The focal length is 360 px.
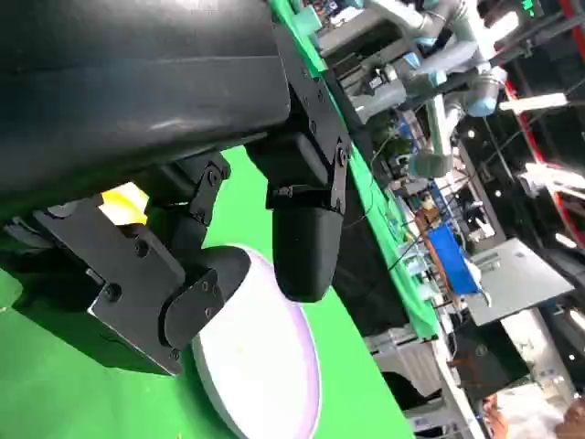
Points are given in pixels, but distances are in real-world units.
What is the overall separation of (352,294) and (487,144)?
4.84m

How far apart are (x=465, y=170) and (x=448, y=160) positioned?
12.991ft

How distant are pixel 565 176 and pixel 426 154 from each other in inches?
152.90

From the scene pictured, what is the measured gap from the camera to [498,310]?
1.12 meters

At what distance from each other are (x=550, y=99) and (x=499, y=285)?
4066mm

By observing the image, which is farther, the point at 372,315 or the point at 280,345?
the point at 372,315

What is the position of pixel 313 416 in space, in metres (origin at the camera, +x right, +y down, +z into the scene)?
(0.015, 0.191, 0.348)

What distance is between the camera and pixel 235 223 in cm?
44.9

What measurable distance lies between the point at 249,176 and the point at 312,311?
227 millimetres

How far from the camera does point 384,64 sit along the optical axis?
176.9cm

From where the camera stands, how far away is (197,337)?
0.26 m

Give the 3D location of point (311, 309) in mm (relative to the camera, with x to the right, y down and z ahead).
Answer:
(20, 131, 530)

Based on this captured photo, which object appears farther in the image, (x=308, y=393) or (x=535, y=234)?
(x=535, y=234)

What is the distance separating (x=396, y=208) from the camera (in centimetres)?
140.4

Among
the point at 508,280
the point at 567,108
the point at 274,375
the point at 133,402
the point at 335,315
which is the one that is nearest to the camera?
the point at 133,402

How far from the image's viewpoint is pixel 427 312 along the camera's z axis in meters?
1.00

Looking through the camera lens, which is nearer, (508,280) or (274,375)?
(274,375)

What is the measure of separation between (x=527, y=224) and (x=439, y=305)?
15.255ft

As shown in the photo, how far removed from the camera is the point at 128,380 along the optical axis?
221 millimetres

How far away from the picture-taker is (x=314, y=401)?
0.36m

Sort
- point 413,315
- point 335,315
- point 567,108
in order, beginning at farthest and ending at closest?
point 567,108, point 413,315, point 335,315

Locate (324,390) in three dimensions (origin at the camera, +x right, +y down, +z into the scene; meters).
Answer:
(0.034, 0.212, 0.445)

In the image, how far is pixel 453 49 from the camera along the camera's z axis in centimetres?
153.2
